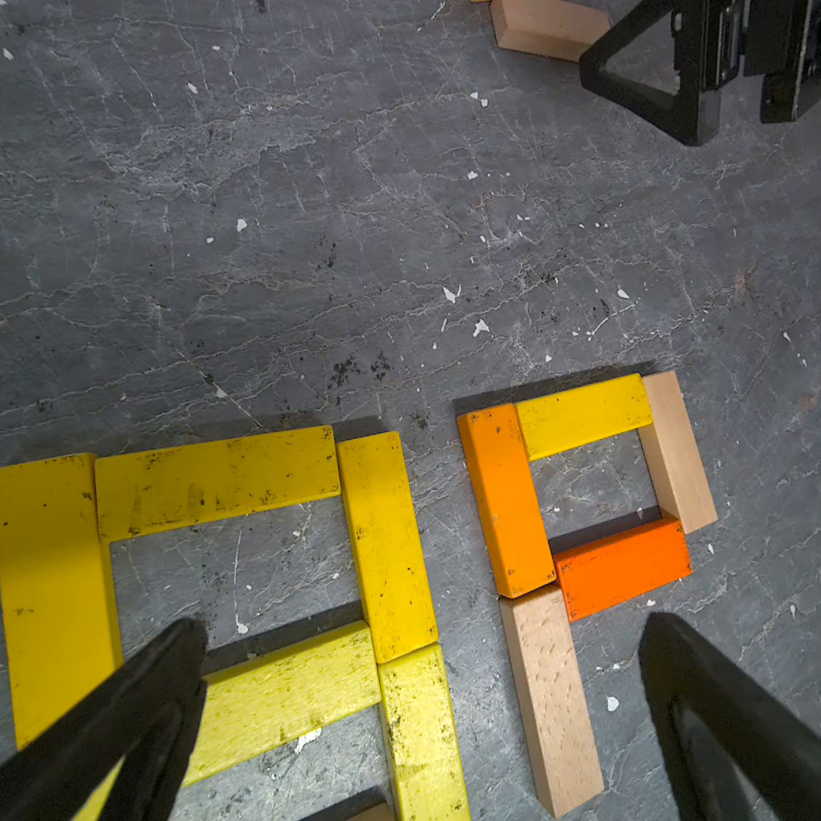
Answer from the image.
[request] How far off is the orange bar at (630, 562) from whoever took this picture?
A) 5.0 inches B) 7.0 inches C) 9.9 inches D) 13.9 inches
[reply] C
[request] Need the left-right offset of the orange bar at (630, 562) wrt the fingertips.
A) 4.4 inches to the left B) 4.4 inches to the right
[reply] B
